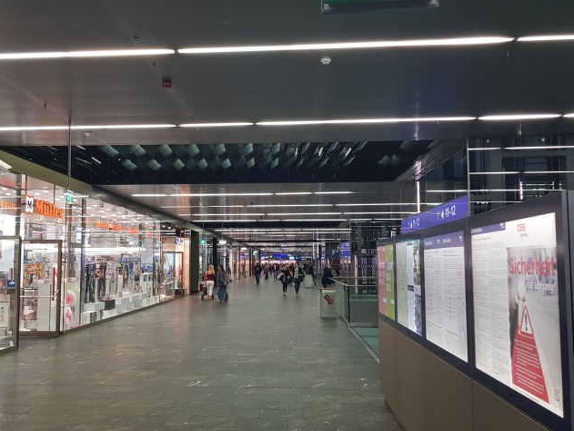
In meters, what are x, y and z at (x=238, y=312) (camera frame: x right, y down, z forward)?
(-1.66, 3.30, 16.25)

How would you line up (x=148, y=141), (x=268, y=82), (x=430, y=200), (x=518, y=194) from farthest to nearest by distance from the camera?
(x=430, y=200) > (x=518, y=194) > (x=148, y=141) > (x=268, y=82)

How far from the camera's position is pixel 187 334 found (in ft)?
36.7

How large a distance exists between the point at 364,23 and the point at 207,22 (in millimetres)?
1446

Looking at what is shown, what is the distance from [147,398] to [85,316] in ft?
25.7

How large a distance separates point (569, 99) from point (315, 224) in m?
21.8

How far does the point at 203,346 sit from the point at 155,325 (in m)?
3.85

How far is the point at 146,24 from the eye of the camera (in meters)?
4.38

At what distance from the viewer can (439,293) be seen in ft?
12.5

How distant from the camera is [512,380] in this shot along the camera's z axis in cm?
258

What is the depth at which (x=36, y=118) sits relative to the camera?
7266mm

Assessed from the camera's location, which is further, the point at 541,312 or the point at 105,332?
the point at 105,332

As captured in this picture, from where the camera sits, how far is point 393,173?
42.4 feet

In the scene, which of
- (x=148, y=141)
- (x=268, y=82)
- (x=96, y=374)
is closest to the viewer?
(x=268, y=82)

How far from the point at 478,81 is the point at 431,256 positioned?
317 cm

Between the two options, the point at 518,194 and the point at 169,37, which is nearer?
the point at 169,37

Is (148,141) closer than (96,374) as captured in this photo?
No

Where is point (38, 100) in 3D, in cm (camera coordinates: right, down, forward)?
(-347, -160, 646)

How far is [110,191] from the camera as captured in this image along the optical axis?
567 inches

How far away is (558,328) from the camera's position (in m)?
2.15

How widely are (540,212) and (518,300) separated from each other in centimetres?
50

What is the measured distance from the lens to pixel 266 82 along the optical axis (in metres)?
5.95

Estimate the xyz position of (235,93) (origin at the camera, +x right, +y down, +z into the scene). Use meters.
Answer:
(-0.70, -1.63, 6.33)
